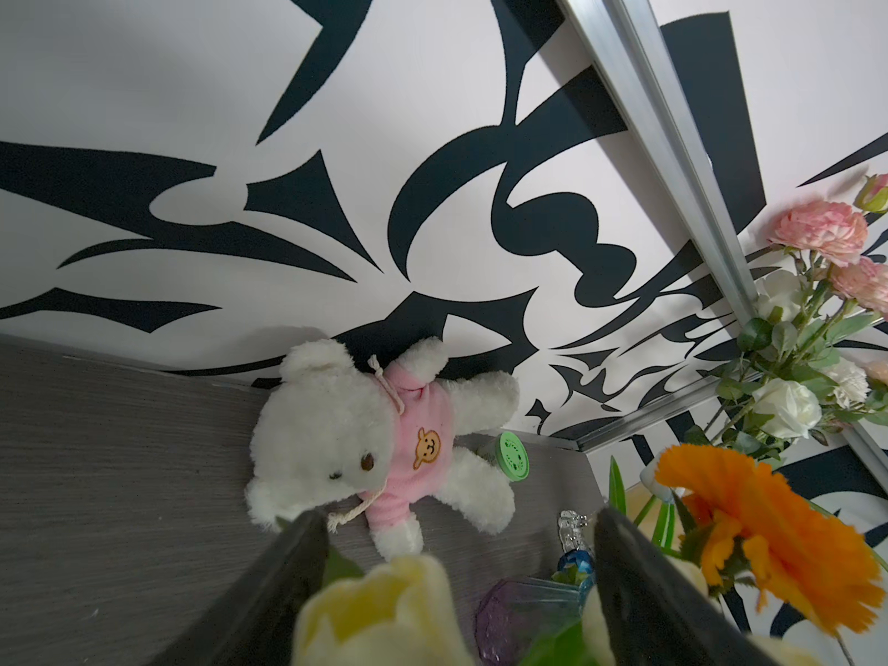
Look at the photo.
<question>Are my finger tips less than 10 cm off from the teddy bear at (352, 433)? Write 1 for yes and 0 for no.</question>
<answer>0</answer>
<question>To get the tool pointing straight at the sunflower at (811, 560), which way do I go and by how much?</question>
<answer>The move is 11.5 cm right and 3.0 cm down.</answer>
<question>Need depth of the sunflower from the camera.</question>
<answer>Its depth is about 11.9 cm.</answer>
